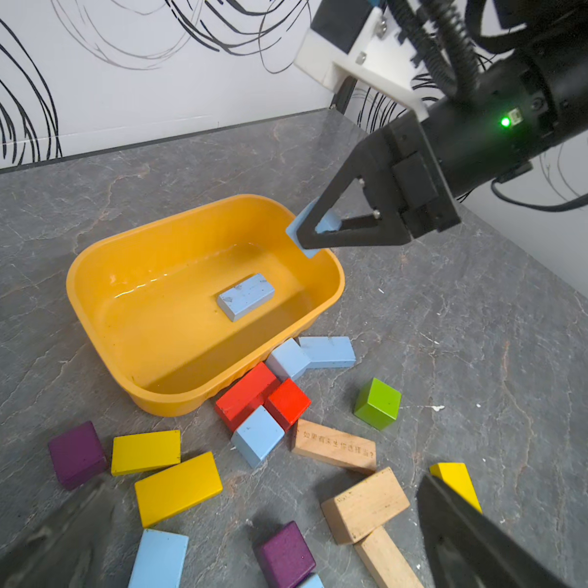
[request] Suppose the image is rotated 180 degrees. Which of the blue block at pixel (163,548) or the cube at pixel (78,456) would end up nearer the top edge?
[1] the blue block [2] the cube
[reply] 1
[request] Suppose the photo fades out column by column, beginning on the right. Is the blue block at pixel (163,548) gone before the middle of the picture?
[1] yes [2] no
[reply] 2
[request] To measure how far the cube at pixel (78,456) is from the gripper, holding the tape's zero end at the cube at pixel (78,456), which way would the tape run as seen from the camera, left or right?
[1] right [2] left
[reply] 1
